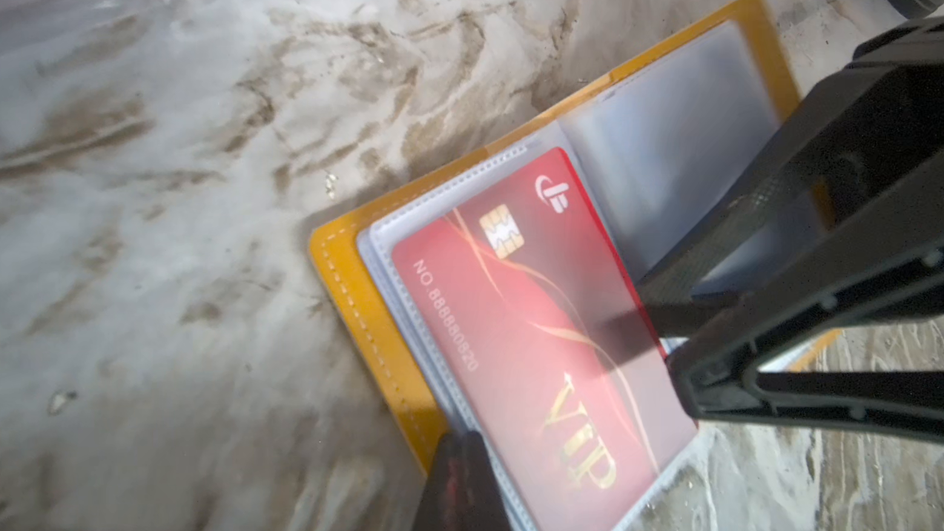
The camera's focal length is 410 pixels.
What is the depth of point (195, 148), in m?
0.094
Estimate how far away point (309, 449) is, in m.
0.088
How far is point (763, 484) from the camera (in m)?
0.143
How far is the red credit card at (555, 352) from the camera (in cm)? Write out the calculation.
Physical size ≈ 8.3 cm
Opposite edges: (474, 197), (635, 503)
Size in the image = √((635 − 474)² + (503 − 197)²) = 346 px
Depth = focal length × physical size / size in the image = 410 × 8.3 / 346 = 9.8 cm
